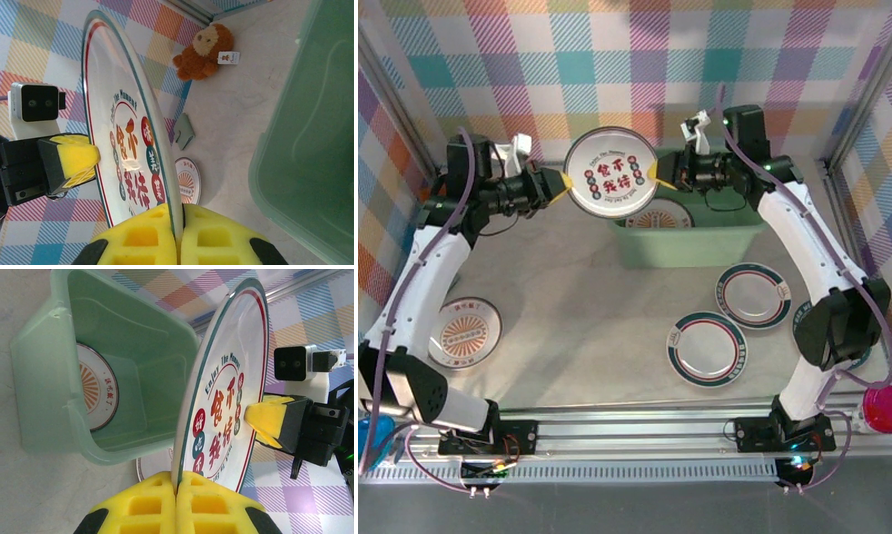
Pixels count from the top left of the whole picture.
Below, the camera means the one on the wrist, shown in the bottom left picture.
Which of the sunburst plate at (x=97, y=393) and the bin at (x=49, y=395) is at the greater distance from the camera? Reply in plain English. Seen from the camera, of the sunburst plate at (x=97, y=393) and the bin at (x=49, y=395) the further one is the sunburst plate.
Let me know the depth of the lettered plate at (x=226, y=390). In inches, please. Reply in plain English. Seen from the camera, the lettered plate at (x=226, y=390) lies at a depth of 6.1 in.
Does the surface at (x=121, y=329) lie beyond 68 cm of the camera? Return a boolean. False
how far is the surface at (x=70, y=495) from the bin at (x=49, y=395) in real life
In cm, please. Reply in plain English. The surface at (x=70, y=495) lies at a distance from the bin at (x=49, y=395) of about 21.4 cm.
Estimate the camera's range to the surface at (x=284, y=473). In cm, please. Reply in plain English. The estimated depth of the surface at (x=284, y=473) from the camera is 73.1 cm.
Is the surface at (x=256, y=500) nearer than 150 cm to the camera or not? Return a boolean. True
